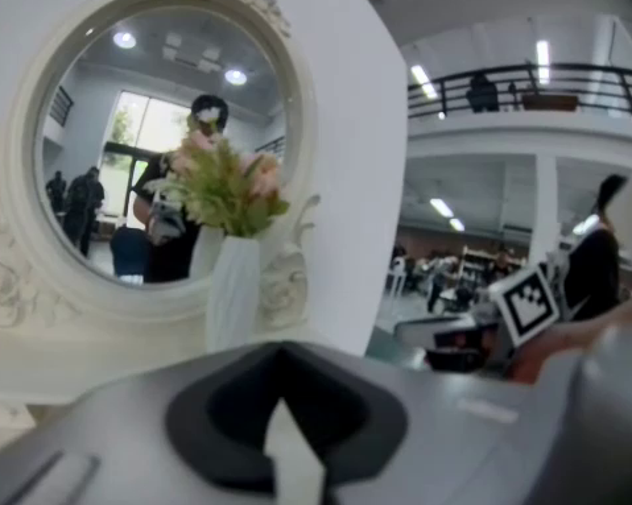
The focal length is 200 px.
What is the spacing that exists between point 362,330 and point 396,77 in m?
1.113

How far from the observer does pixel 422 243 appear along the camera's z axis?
188.74 inches

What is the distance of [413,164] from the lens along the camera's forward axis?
9.204 ft

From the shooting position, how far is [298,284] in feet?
1.457

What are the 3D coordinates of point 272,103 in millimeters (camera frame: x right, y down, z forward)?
(-80, -316, 351)

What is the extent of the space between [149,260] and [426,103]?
414.1cm

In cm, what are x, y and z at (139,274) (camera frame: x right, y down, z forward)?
(-29.3, 4.2, 25.3)

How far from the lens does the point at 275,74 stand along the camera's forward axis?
332 millimetres

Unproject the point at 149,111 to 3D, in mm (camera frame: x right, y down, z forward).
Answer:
(-264, -238, 212)

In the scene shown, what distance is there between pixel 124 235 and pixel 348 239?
551mm

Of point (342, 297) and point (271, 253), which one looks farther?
point (342, 297)

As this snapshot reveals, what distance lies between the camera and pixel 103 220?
0.201 metres

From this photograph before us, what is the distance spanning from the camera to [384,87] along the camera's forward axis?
0.638 m

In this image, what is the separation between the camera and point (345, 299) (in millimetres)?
655

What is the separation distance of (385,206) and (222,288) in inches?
26.48

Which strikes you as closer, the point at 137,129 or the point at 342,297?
the point at 137,129

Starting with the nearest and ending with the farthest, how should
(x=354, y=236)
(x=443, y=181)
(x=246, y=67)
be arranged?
1. (x=246, y=67)
2. (x=354, y=236)
3. (x=443, y=181)

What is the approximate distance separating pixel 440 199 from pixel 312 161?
4.539 m

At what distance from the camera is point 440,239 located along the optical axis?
4.559 m

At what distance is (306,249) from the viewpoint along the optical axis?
1.597 ft

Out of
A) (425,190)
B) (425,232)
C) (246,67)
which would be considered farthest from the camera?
(425,232)

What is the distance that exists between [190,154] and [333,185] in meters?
0.381

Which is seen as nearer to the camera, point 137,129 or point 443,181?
point 137,129
